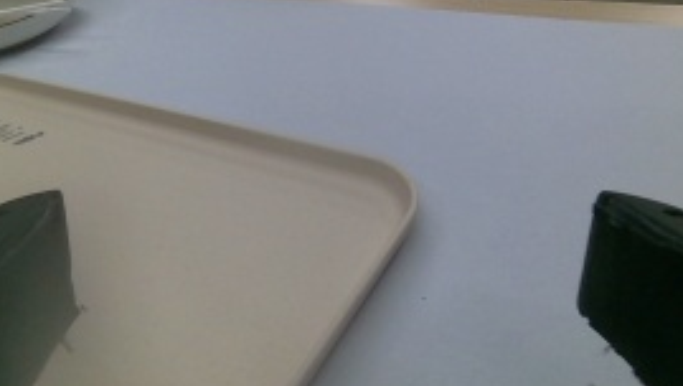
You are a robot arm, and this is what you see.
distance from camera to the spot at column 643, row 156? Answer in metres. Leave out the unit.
0.271
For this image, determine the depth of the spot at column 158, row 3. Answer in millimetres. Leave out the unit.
535
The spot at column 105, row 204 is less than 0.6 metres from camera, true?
yep
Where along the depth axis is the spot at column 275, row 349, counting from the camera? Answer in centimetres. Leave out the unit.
19.4
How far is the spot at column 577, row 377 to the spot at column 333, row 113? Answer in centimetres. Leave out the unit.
19.5
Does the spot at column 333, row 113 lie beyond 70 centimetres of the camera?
nope
